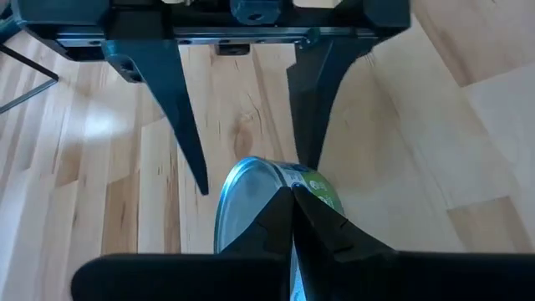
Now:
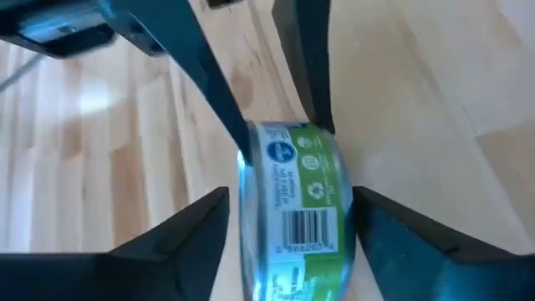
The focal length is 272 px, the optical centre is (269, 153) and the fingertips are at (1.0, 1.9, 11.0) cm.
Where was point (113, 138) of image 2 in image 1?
[112, 170]
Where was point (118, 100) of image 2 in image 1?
[122, 132]
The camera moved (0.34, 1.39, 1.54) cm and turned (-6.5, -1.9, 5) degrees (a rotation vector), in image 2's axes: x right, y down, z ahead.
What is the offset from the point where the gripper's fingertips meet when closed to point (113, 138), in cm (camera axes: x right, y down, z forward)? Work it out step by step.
Match in image 1: (112, 170)
Lens distortion: small
Without the rotation = (112, 170) rotated by (6.5, 1.9, -5) degrees = (125, 152)
Shift in y = 152 - 138 = 14 px
Pixels from centre = 152 - 153 = -1 px
Depth = (focal length * move down - pixels from centre * move ahead) / shift = (272 * 1.39 - (-1) * 1.54) / 14 = (378.08 - (-1.54)) / 14 = 379.62 / 14 = 27.1 cm
Right of the camera: about -15.7 cm
Down from the camera: about -1.5 cm
Offset = (right, down, depth) - fingertips = (-15.7, -1.5, 27.1) - (1.0, 1.9, 11.0) = (-16.7, -3.4, 16.1) cm
Between the fingers? no
